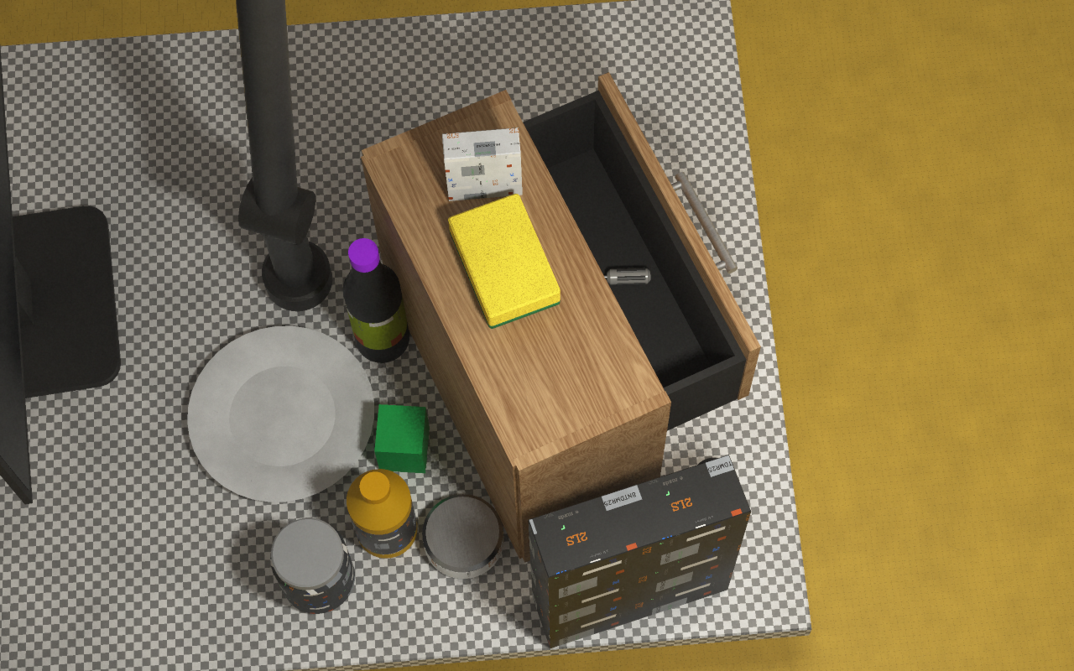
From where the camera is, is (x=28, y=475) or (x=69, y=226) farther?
(x=69, y=226)

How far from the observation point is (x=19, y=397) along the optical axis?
2037mm

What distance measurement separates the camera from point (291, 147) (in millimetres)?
1970

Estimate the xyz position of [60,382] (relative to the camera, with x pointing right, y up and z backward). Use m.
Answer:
(-0.521, -0.051, -2.189)

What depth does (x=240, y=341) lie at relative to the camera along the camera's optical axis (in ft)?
7.22

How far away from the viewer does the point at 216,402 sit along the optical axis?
217.8 cm

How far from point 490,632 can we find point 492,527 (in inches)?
4.30

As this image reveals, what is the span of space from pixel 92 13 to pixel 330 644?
4.539 ft

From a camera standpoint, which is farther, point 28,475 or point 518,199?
point 28,475

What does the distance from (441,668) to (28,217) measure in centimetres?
85.7

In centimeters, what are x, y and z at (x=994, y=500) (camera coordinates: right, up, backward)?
(63.7, -22.9, -278.5)

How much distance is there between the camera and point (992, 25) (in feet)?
10.07

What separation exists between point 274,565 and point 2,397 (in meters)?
0.32

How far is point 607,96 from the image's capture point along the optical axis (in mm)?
1995

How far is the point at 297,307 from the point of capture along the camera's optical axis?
7.260ft

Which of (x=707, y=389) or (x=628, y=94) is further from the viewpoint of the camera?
(x=628, y=94)

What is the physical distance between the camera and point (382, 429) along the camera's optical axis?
82.89 inches
